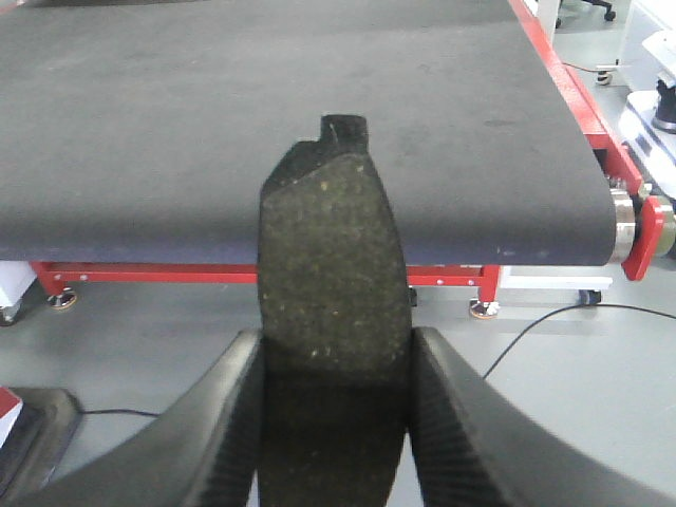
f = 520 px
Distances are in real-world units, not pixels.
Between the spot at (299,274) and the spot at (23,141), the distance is 78.5 centimeters.
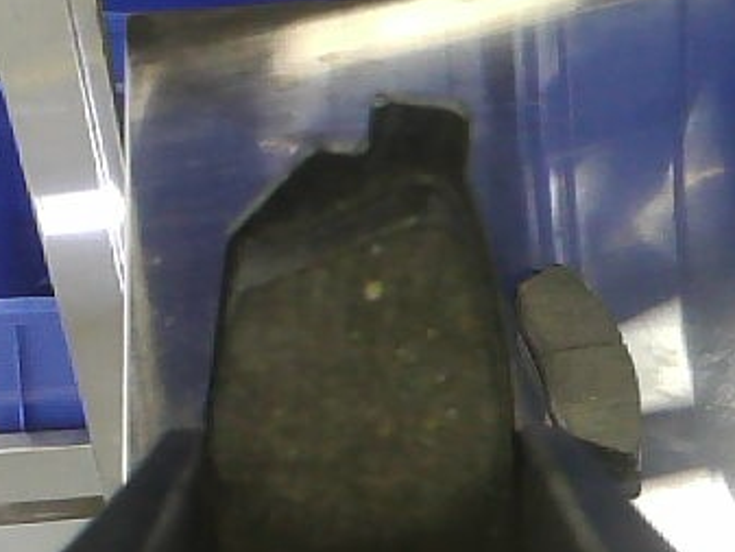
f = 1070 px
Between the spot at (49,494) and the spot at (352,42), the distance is 63.5 centimeters.
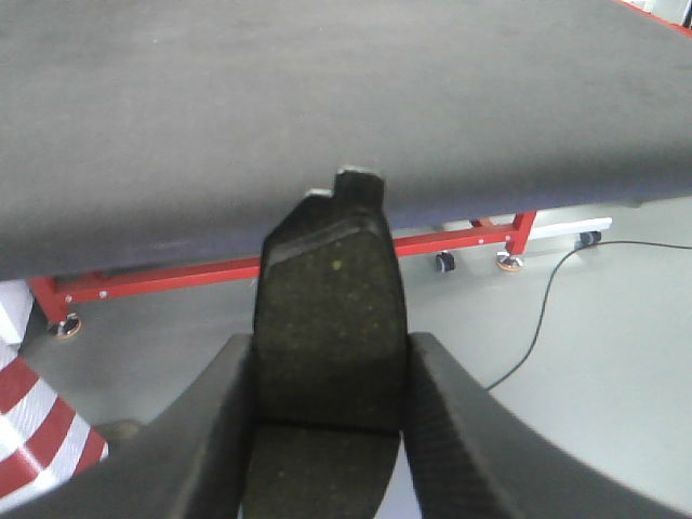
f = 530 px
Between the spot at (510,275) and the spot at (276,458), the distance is 171.3 centimeters.
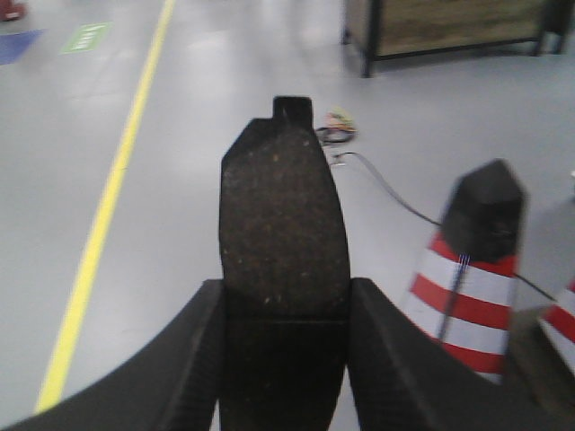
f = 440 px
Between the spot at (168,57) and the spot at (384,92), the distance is 164.2 centimeters.
